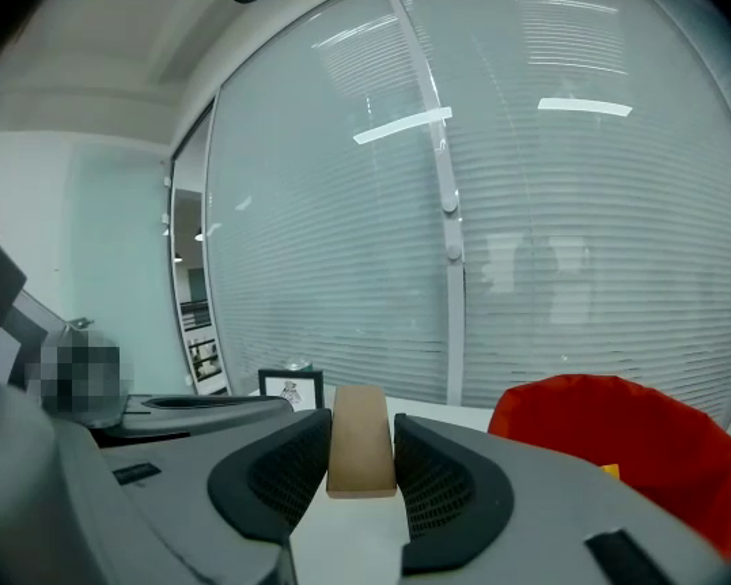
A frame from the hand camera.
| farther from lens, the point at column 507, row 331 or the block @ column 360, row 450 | The point at column 507, row 331 |
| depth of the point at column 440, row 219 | 0.401m |
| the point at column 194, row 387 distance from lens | 1.347m |
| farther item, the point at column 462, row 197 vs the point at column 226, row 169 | The point at column 226, row 169 |
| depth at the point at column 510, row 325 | 0.350m |
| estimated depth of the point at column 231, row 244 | 0.749m |
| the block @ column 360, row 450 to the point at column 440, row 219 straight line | 0.420m |
